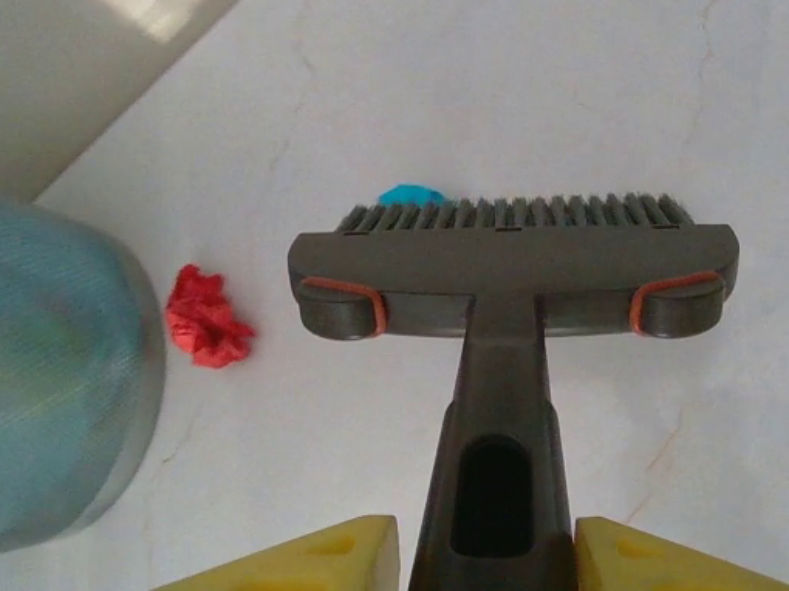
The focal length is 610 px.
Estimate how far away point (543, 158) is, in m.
0.305
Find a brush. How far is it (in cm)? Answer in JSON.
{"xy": [511, 266], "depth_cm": 17.0}
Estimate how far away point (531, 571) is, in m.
0.077
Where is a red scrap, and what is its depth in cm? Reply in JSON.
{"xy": [206, 316], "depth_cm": 33.5}
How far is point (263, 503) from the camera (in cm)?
33.6
